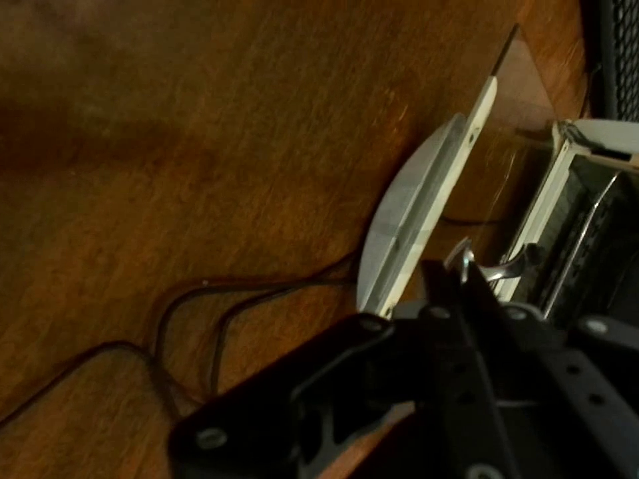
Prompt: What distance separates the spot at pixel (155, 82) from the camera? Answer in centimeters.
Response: 20.5

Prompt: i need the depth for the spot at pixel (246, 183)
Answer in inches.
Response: 9.8

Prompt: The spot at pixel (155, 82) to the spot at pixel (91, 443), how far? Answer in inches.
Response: 6.7

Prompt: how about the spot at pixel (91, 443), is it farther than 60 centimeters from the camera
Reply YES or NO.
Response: NO

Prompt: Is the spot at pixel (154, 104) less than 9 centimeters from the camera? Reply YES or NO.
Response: NO

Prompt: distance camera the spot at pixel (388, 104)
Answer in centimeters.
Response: 29.8

